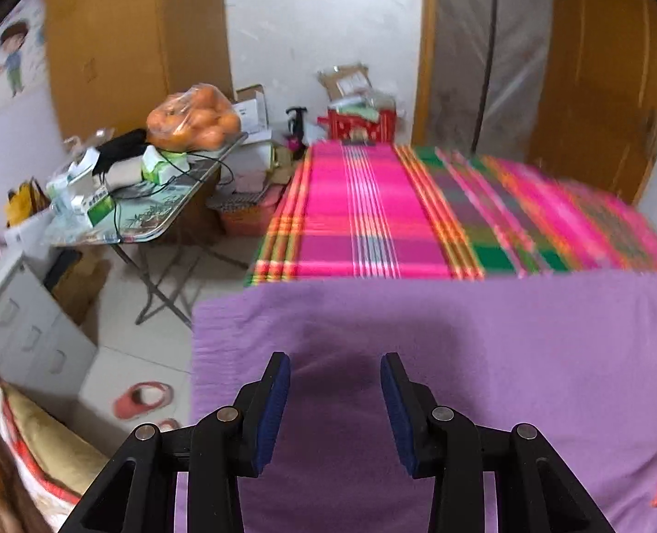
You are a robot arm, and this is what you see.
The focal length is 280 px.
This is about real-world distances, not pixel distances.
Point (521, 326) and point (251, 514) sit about 0.20 meters from each other.
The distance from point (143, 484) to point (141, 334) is 1.19 meters.
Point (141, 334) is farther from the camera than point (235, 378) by 0.83 meters.
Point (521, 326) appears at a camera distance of 0.16 meters.
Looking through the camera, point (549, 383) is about 0.13 meters away.
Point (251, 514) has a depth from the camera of 0.09 meters.
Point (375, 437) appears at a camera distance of 0.12 meters.
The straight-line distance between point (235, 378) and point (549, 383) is 0.19 meters.
